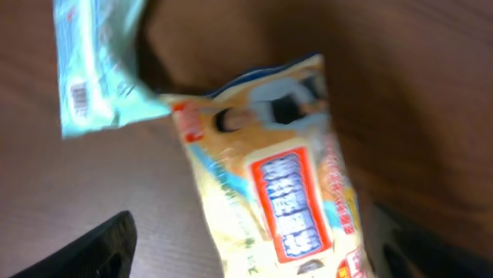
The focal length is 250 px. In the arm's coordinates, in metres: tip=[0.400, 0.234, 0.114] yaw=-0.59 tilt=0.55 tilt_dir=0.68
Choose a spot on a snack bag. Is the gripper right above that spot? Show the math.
Snack bag: at (239, 139)
Where the gripper would land: (219, 191)
Gap right in the picture ≈ 0.008 m
Gap up in the picture ≈ 0.039 m
Picture right, in the arm's axes = (cos(yaw), sin(yaw)) = (cos(-0.59), sin(-0.59)) = (0.831, -0.556)
Picture up, in the arm's axes = (-sin(yaw), cos(yaw)) = (0.556, 0.831)
Move = gap right · picture right + gap up · picture up = 0.008 · (0.831, -0.556) + 0.039 · (0.556, 0.831) = (0.028, 0.028) m
Target = tip + move = (0.400, 0.234) + (0.028, 0.028) = (0.428, 0.262) m
Distance to move = √(0.028² + 0.028²) = 0.040 m
Lined up (within 0.02 m)? 0.040 ≥ 0.02, so no
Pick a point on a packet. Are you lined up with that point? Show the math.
Packet: at (108, 100)
Where the gripper would land: (219, 191)
Gap right in the picture ≈ -0.078 m
Gap up in the picture ≈ 0.064 m
Picture right, in the arm's axes = (cos(yaw), sin(yaw)) = (cos(-0.59), sin(-0.59)) = (0.831, -0.556)
Picture up, in the arm's axes = (-sin(yaw), cos(yaw)) = (0.556, 0.831)
Move = gap right · picture right + gap up · picture up = -0.078 · (0.831, -0.556) + 0.064 · (0.556, 0.831) = (-0.029, 0.097) m
Target = tip + move = (0.400, 0.234) + (-0.029, 0.097) = (0.371, 0.331) m
Distance to move = √((-0.029)² + 0.097²) = 0.101 m
Lined up (within 0.02 m)? 0.101 ≥ 0.02, so no
